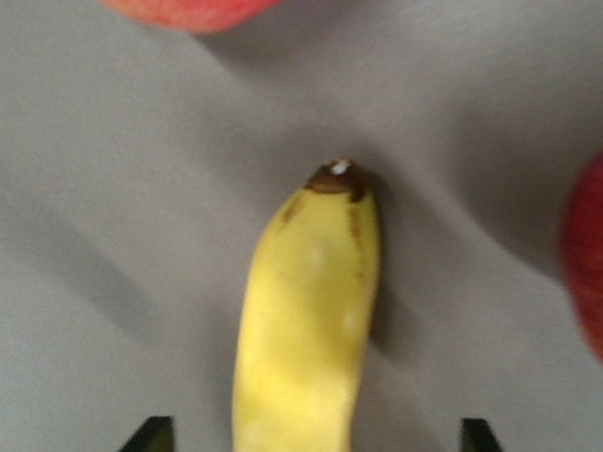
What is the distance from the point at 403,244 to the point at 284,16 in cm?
7.5

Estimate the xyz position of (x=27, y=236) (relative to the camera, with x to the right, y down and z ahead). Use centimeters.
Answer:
(-9.4, 0.4, 18.6)

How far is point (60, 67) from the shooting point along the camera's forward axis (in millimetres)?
164

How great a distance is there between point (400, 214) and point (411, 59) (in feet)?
0.15

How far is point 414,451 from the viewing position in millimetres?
185

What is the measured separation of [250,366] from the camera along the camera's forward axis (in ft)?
0.49

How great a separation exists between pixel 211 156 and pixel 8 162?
69 mm

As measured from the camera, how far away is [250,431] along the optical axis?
151mm

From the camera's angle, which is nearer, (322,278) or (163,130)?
(322,278)

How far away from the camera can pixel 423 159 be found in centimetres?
15.1

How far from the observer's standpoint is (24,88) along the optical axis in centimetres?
16.9

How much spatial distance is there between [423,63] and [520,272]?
0.230ft

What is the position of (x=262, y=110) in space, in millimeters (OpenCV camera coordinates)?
(-11, -34, 156)

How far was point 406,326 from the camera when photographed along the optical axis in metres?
0.17

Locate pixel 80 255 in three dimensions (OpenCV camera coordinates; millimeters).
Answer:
(-75, 10, 185)

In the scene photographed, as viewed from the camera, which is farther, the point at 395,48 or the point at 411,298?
the point at 411,298

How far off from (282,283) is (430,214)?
0.169ft

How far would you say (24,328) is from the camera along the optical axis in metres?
0.20

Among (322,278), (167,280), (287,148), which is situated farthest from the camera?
(167,280)

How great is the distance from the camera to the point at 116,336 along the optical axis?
7.59 inches

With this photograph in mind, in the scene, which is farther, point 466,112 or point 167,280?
point 167,280

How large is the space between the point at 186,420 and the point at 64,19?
0.14 meters

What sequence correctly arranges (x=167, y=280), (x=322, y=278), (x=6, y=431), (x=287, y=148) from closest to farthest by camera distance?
1. (x=322, y=278)
2. (x=287, y=148)
3. (x=167, y=280)
4. (x=6, y=431)
